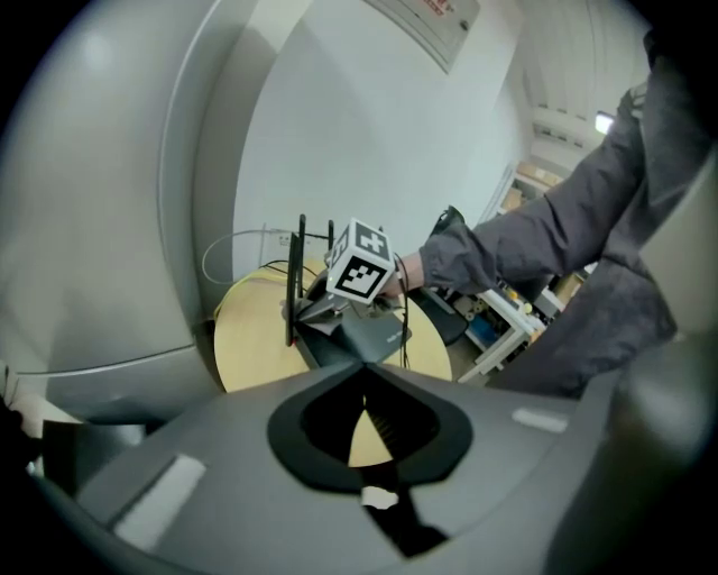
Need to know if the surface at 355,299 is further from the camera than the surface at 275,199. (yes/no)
no
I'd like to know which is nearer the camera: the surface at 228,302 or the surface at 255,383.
the surface at 255,383
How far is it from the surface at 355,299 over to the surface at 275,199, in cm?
42.6 cm
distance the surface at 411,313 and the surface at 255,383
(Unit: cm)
47.3 cm
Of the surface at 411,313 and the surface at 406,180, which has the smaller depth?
the surface at 411,313
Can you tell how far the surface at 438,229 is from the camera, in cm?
100.8 cm
